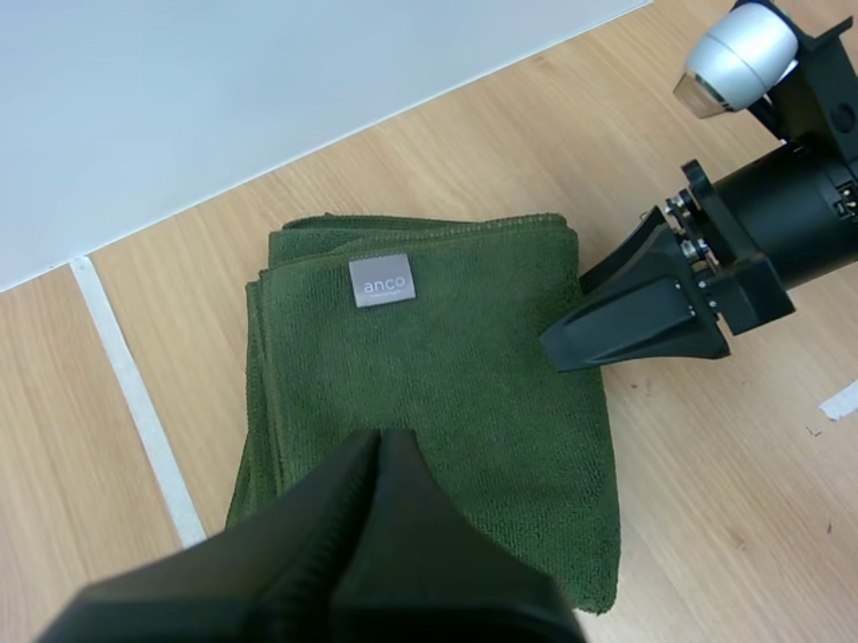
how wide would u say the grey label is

3.1cm

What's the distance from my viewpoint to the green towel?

26.9cm

